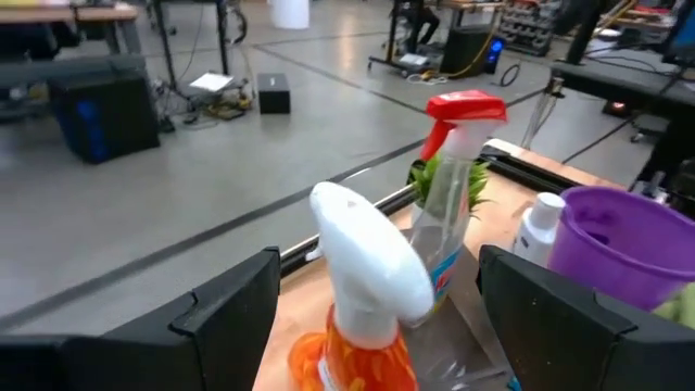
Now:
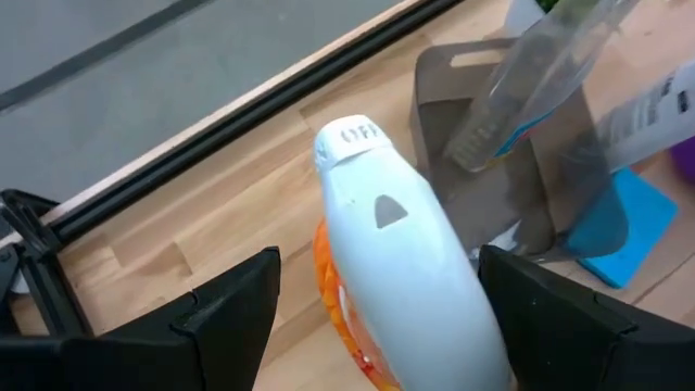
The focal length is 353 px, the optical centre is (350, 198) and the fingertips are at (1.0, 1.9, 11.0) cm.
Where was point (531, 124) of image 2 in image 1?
[444, 266]
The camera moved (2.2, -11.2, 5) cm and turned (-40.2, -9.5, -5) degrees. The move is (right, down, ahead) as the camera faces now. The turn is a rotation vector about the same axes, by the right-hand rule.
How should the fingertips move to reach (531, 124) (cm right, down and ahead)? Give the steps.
Same point in image 1: (444, 266)
Lens distortion: small
Corrected for the turn = (444, 266) rotated by (40.2, 9.5, 5) degrees = (533, 9)
Parallax in y = 9 − 124 = -115 px
Pixels from centre = 9 − 198 = -189 px
Depth = (focal length × move down − pixels from centre × move ahead) / parallax = (353 × (-11.2) − (-189) × 5) / (-115) = (-3953.6 − (-945)) / (-115) = -3008.6 / (-115) = 26.2 cm
Right of the camera ≈ 13.6 cm
Down from the camera ≈ -5.6 cm
Offset = (right, down, depth) − fingertips = (13.6, -5.6, 26.2) − (1.0, 1.9, 11.0) = (12.6, -7.5, 15.2) cm
Would closing now pinch that exact spot? no
